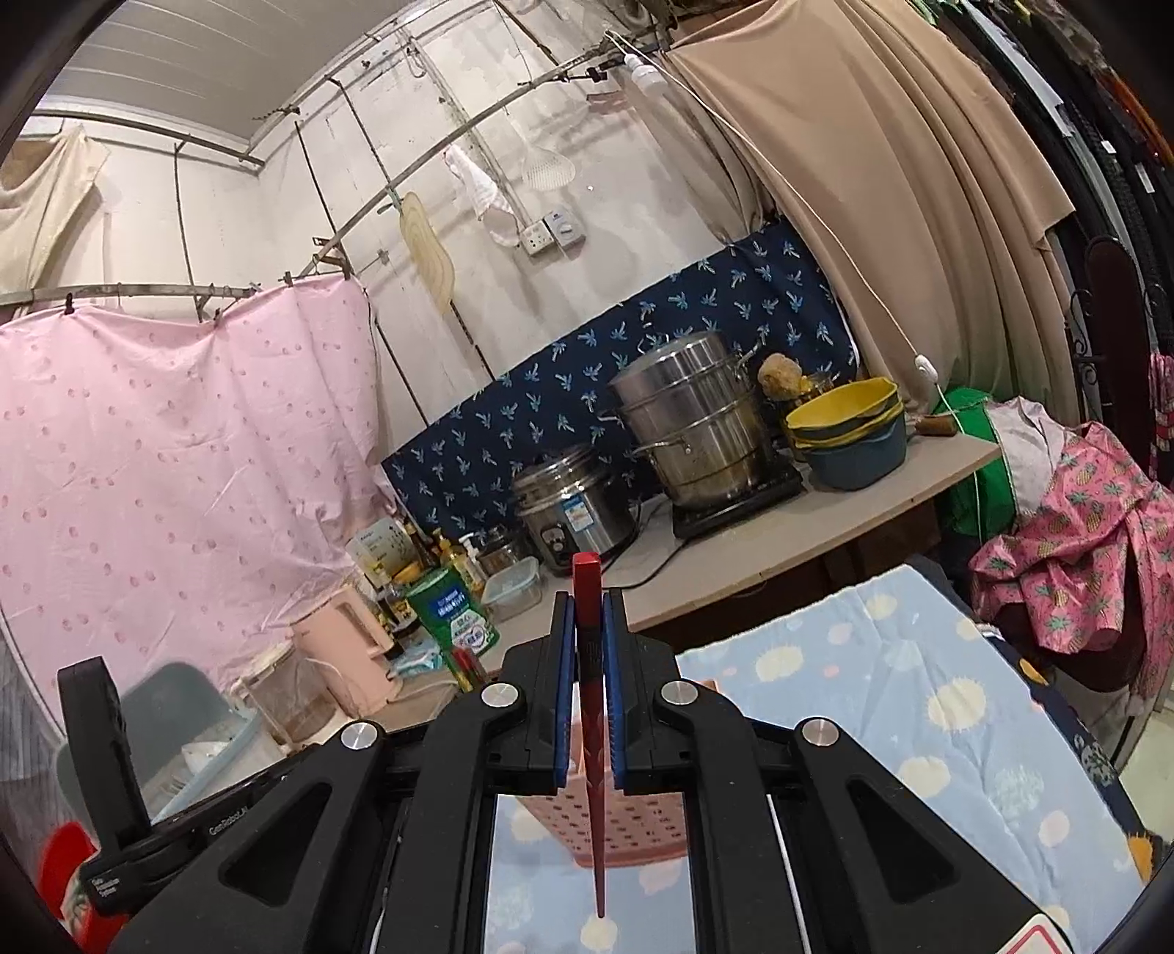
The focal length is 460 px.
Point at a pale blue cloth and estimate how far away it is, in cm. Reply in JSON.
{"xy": [882, 657], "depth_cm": 39.4}
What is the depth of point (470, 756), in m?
0.061
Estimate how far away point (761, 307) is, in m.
1.057
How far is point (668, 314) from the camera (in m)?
1.126
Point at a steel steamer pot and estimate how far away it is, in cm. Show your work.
Pixel: (687, 395)
Edges: (673, 341), (733, 499)
Size in pixels = √((733 − 673)² + (499 − 341)²) = 169 px
Physical size ≈ 33.3 cm
Depth = focal length × physical size ÷ size in pixels = 460 × 33.3 ÷ 169 = 90.6 cm
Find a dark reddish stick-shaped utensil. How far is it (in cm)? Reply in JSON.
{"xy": [585, 568], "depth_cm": 10.9}
